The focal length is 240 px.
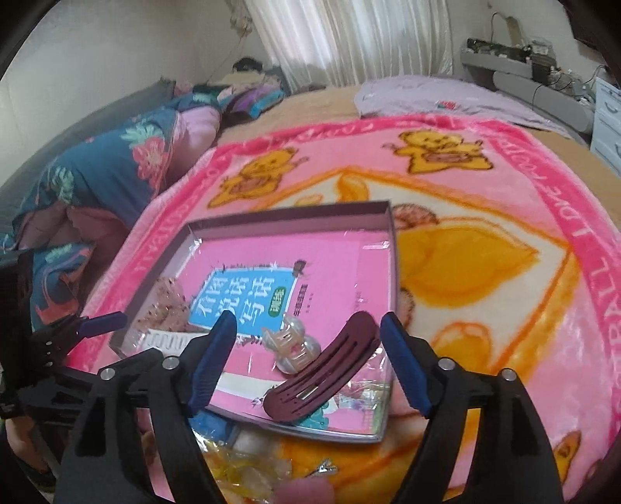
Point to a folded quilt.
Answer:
(97, 186)

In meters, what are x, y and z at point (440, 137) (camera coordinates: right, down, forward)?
(0.285, -0.253, 0.408)

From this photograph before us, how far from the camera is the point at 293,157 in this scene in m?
0.49

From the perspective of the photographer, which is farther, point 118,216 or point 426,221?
point 118,216

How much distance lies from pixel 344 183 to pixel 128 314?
0.37m

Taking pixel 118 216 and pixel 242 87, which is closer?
pixel 118 216

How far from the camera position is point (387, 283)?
0.704ft

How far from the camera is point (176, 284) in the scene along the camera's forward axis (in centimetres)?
24.0

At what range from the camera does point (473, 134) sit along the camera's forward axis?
39.1 cm

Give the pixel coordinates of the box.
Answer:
[391,248]

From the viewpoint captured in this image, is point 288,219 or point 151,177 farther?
point 151,177

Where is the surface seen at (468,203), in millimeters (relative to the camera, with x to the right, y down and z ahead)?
(210, -67, 255)

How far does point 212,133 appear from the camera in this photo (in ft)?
2.74

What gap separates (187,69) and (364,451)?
2.92 meters

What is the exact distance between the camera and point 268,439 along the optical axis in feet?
0.46

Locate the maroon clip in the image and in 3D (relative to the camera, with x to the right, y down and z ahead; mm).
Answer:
[321,377], at (10, 93, 163)

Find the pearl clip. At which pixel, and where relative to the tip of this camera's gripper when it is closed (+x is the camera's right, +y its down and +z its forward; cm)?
[292, 344], offset (-1.2, 2.8, 3.3)

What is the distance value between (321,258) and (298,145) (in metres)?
0.39

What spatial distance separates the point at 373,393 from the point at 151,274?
0.31 m

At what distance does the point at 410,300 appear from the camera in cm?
19.6

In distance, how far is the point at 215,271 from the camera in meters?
0.29
